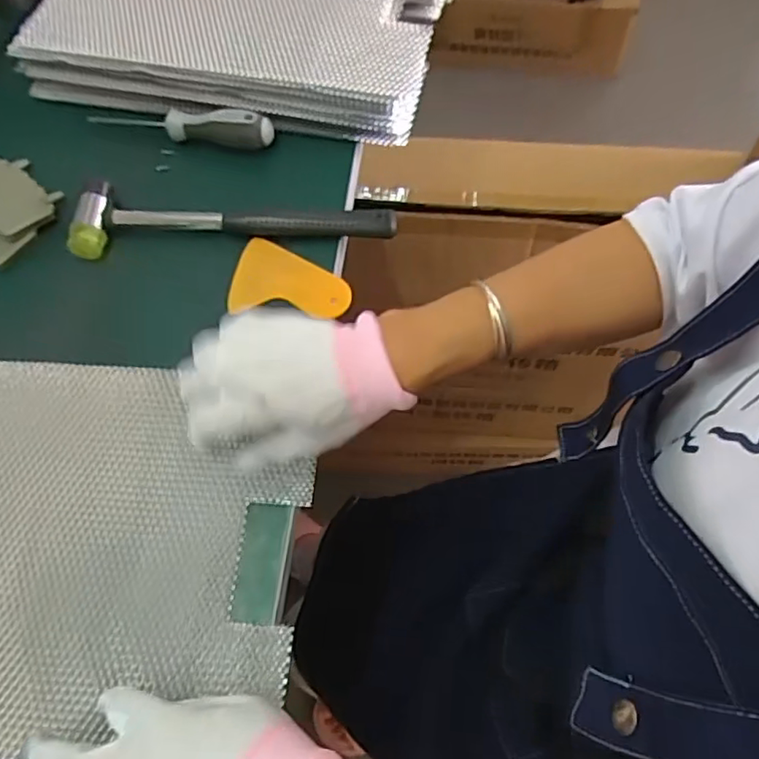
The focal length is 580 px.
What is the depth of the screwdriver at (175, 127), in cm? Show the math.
Opposite edges: (87, 117), (275, 135)
True size parallel to the image plane ≈ 15.4 cm
Size in the image = sqrt((275 - 87)^2 + (135 - 117)^2) = 189 px
Distance from the camera = focal length * true size / size in the image = 580 * 15.4 / 189 = 47.3 cm
